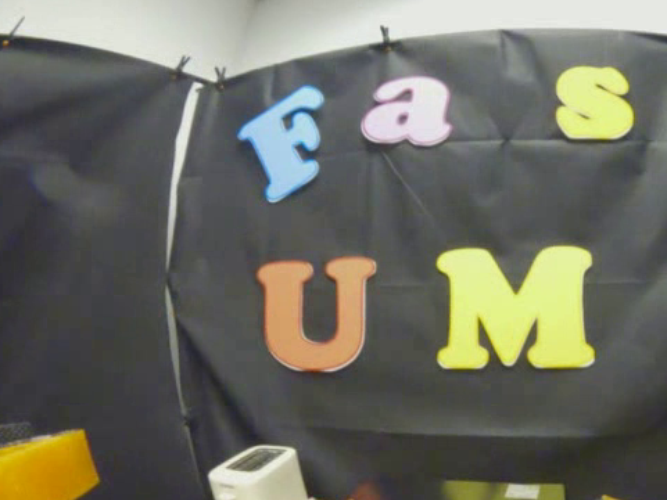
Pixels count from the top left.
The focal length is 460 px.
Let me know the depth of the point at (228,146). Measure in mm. Looks like 1222 millimetres.
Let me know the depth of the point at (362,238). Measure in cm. Roughly 108.1 centimetres.
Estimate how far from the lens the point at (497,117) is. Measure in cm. Around 105.4 centimetres.
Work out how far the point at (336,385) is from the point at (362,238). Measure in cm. 39.6 centimetres or so.
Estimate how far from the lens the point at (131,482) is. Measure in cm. Looks like 92.4 centimetres.
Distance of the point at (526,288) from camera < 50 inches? Yes
